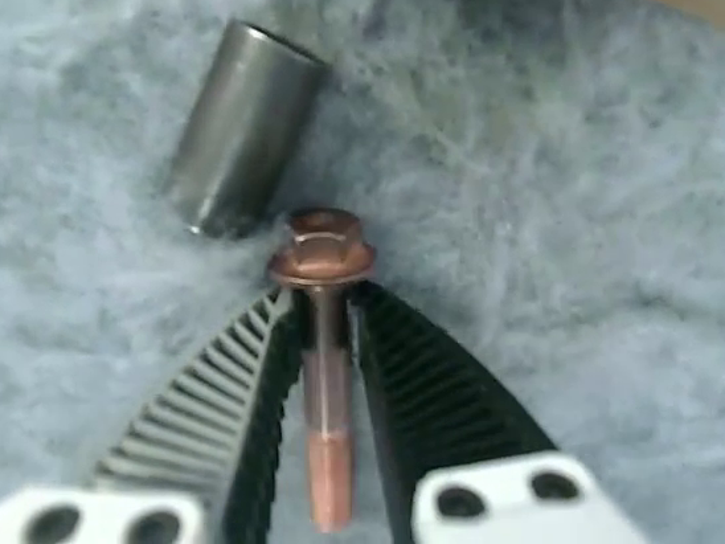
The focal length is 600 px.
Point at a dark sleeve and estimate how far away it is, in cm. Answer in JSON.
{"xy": [245, 129], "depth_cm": 9.6}
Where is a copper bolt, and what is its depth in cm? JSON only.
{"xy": [324, 358], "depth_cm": 11.5}
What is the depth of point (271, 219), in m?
0.113
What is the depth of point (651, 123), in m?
0.114
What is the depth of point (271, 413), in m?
0.096
